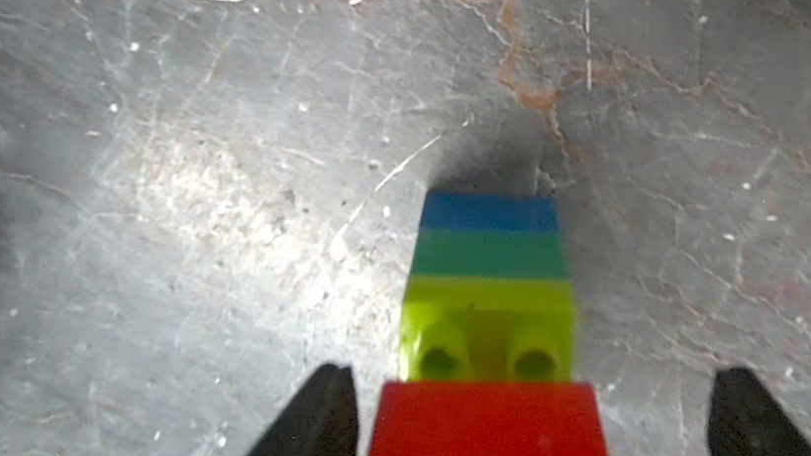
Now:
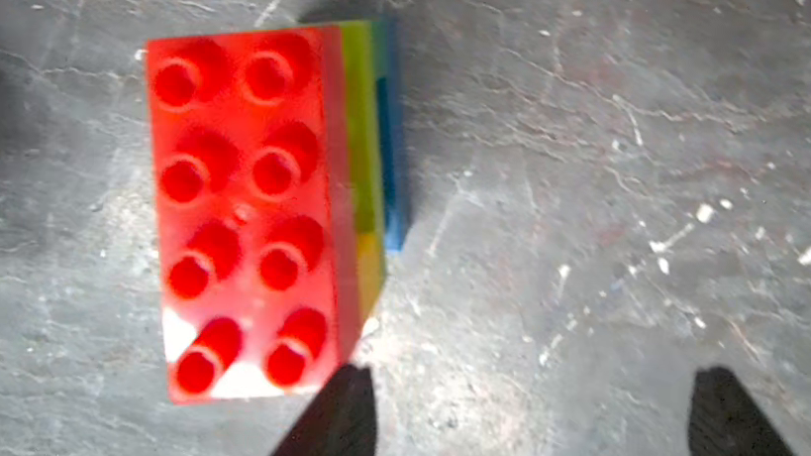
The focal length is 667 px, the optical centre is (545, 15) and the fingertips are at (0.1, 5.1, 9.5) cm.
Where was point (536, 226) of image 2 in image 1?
[681, 451]
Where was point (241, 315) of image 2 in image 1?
out of view
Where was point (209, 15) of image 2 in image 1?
[318, 169]
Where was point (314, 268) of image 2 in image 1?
out of view
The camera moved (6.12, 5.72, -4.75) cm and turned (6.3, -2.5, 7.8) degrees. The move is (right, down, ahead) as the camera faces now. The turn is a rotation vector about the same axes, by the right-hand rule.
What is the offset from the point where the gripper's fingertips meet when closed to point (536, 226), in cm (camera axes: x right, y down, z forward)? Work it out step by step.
Same point in image 1: (681, 451)
Lens distortion: small
With the camera's turn undone = (681, 451) rotated by (-6.3, 2.5, -7.8) degrees = (793, 543)
Shift in y = 543 - 226 = 317 px
Pixels from centre = 543 - 15 = 528 px
Depth = (focal length × move down - pixels from centre × move ahead) / shift = (667 × 5.72 - 528 × (-4.75)) / 317 = (3815.24 - (-2508)) / 317 = 6323.24 / 317 = 19.9 cm
Right of the camera ≈ -0.3 cm
Down from the camera ≈ 5.9 cm
From the fingertips = (right, down, depth) - fingertips = (-0.3, 5.9, 19.9) - (0.1, 5.1, 9.5) = (-0.4, 0.8, 10.4) cm
Between the fingers? no
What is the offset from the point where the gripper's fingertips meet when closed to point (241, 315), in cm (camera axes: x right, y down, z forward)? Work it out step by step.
Same point in image 1: out of view, so can't triangulate
Estimated depth ≈ 12.0 cm
Right of the camera ≈ -5.5 cm
Down from the camera ≈ 5.0 cm
From the fingertips = (right, down, depth) - fingertips = (-5.5, 5.0, 12.0) - (0.1, 5.1, 9.5) = (-5.6, -0.1, 2.5) cm
Between the fingers? no
